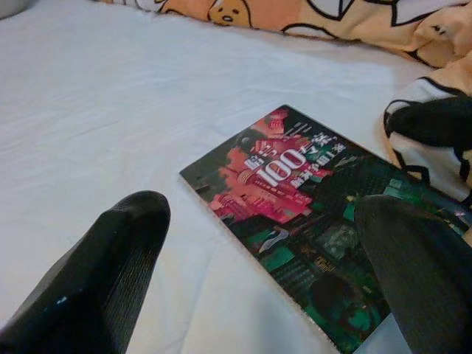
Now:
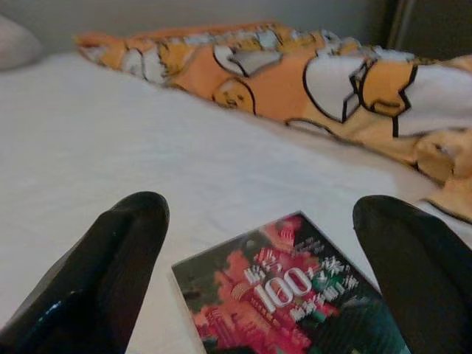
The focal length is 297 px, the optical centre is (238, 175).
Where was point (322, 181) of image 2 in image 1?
[319, 81]
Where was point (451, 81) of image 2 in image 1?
out of view
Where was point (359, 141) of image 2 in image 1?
[357, 37]
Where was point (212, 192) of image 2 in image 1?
[211, 103]
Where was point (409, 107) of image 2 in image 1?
out of view
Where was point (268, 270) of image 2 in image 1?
[265, 157]
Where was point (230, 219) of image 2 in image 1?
[229, 124]
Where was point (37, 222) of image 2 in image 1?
[56, 146]
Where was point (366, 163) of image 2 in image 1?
[364, 60]
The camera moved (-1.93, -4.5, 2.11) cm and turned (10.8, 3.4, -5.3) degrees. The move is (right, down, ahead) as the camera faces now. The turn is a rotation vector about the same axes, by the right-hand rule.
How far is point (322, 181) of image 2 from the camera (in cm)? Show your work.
Match in image 1: (319, 81)
Lens distortion: small
Corrected for the turn = (319, 81) rotated by (-10.8, -3.4, 5.3) degrees = (303, 147)
Shift in y = 147 - 181 = -34 px
Pixels from centre = 147 - 175 = -28 px
Depth = (focal length · move down - pixels from centre · move ahead) / shift = (297 · (-4.5) - (-28) · 2.11) / (-34) = (-1336.5 - (-59.08)) / (-34) = -1277.42 / (-34) = 37.6 cm
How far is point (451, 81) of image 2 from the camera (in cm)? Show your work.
Match in image 1: out of view, so can't triangulate
Depth ≈ 34.9 cm
